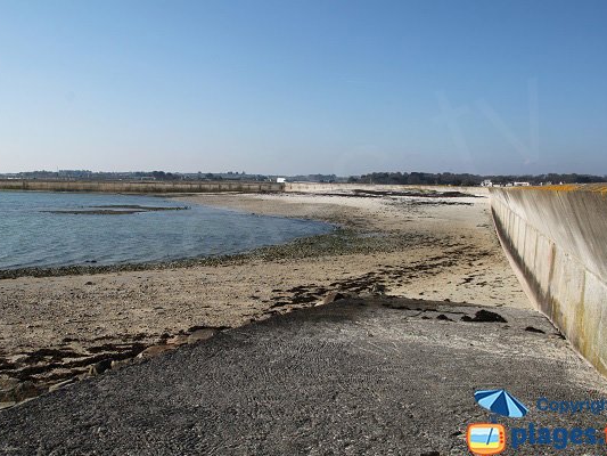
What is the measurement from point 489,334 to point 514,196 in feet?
26.5

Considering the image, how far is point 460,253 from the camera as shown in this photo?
20.4 meters

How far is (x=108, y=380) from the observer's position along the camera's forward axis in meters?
4.91

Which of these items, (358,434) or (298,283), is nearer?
(358,434)

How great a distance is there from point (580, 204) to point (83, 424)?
475cm

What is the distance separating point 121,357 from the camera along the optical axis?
715 centimetres

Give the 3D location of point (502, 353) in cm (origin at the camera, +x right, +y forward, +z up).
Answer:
(231, 588, -146)

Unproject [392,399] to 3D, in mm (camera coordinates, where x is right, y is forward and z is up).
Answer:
(788, 4475, -1524)

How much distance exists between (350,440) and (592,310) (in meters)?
3.36

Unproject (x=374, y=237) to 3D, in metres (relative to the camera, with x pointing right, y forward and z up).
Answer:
(3.82, 27.27, -0.53)

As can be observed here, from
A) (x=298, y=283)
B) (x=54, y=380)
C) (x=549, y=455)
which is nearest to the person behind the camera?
(x=549, y=455)

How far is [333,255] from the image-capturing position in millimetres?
20218

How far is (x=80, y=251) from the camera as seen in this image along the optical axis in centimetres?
2194

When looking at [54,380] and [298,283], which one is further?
[298,283]

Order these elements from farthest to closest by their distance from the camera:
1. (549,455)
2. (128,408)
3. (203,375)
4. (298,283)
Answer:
1. (298,283)
2. (203,375)
3. (128,408)
4. (549,455)

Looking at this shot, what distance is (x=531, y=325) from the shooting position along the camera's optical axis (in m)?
7.43

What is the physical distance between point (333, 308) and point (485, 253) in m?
13.5

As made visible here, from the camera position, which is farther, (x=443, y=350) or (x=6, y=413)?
(x=443, y=350)

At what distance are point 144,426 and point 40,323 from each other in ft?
22.5

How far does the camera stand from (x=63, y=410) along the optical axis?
13.7 feet

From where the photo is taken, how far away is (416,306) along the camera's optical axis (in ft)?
28.6

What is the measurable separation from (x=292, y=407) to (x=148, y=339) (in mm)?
4768

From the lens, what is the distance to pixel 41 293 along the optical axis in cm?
1267
